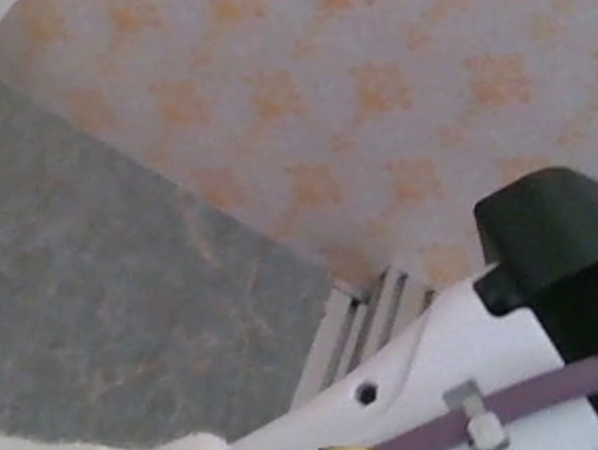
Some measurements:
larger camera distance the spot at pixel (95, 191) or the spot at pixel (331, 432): the spot at pixel (95, 191)
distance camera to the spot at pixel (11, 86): 0.742 m
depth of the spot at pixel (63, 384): 0.560 m
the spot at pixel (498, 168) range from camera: 0.678 m
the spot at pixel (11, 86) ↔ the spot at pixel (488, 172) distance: 0.430 m
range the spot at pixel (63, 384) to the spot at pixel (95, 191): 0.177 m
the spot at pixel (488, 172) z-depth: 0.682 m
